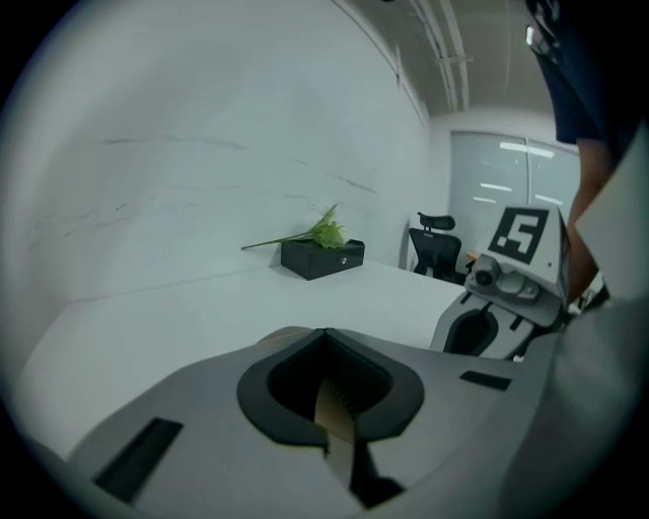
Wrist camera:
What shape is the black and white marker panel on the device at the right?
Roughly square
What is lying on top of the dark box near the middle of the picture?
It is a green flower with a long stem.
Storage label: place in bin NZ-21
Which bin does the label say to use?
NZ-21
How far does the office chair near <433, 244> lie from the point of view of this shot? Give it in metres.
1.175
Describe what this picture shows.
A wide-angle view from a gripper shows a white table against a white wall with a green flower on a dark box, a black chair behind, and another gripper-like device and part of a person at the right.
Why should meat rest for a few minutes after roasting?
Resting helps the meat keep its juices when it is cut.
